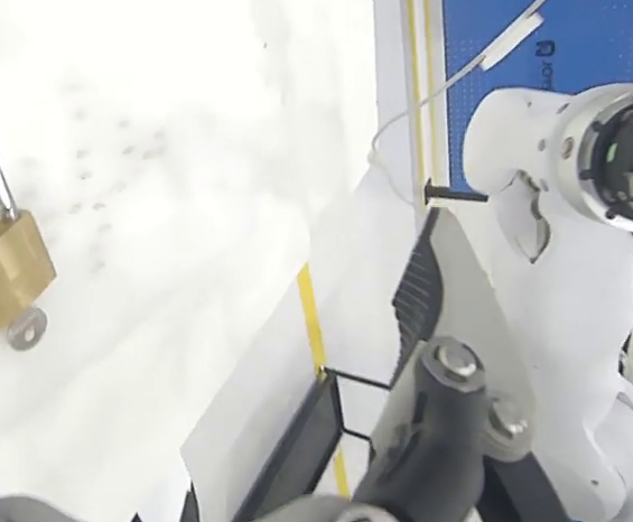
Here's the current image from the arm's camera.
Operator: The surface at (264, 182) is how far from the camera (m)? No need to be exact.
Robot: 0.39 m
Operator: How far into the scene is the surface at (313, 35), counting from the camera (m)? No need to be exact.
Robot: 0.42 m
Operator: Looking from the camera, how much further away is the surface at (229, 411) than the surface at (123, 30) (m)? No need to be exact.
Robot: 1.50 m
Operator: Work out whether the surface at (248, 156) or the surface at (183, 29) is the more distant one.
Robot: The surface at (248, 156)
